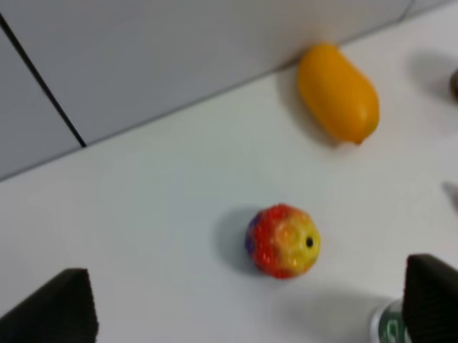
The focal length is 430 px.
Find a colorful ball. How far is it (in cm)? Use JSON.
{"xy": [282, 241], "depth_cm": 36.9}
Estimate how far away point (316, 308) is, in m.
0.403
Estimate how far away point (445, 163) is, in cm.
49.5
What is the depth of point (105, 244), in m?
0.396
